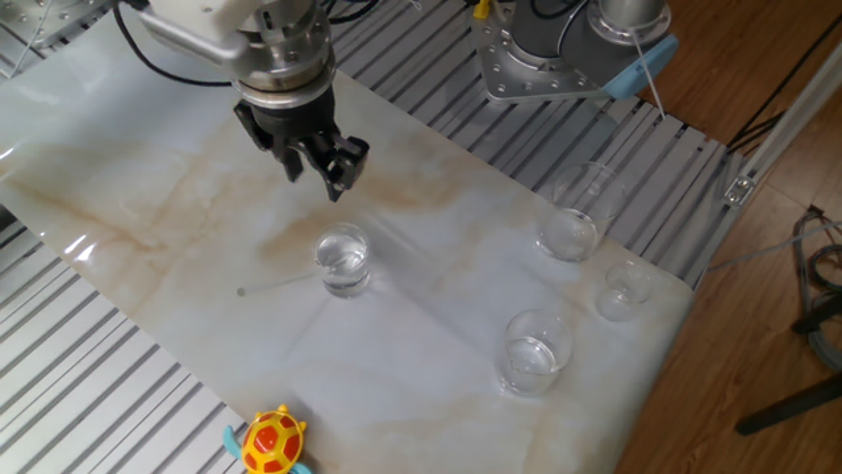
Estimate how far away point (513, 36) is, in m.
1.009
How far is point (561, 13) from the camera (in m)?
0.905
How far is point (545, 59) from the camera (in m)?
0.995
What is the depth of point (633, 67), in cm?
85.2
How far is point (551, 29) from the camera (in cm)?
92.3
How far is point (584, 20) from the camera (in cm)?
88.5
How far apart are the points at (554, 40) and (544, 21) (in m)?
0.032
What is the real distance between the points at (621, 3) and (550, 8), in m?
0.146
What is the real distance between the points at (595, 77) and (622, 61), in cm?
5.6
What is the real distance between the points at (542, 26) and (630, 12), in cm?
17.0
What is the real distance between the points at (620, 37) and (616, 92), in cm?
9.0
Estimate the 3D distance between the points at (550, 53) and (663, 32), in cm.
19.7
